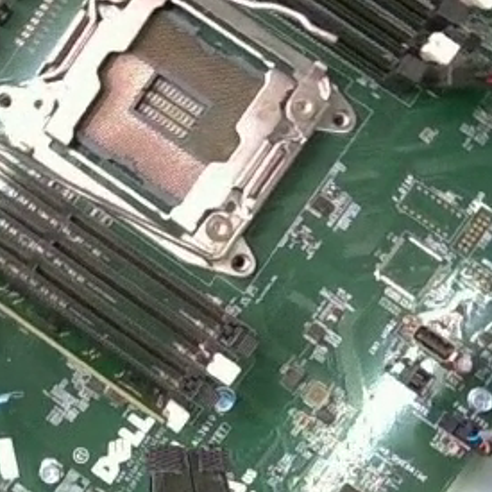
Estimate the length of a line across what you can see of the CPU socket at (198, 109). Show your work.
Actual size ≈ 8.3 cm
Edge pixels: (72, 23), (286, 170)
Size in pixels = √((286 − 72)² + (170 − 23)²) = 260 px
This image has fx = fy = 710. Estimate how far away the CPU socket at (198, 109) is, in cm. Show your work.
Depth = focal length × actual size ÷ size in pixels = 710 × 8.3 ÷ 260 = 22.7 cm
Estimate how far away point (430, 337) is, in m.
0.215
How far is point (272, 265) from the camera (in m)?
0.229
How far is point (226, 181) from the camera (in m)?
0.223
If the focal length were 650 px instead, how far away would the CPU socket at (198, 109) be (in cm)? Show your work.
Depth = focal length × actual size ÷ size in pixels = 650 × 8.3 ÷ 260 = 20.8 cm
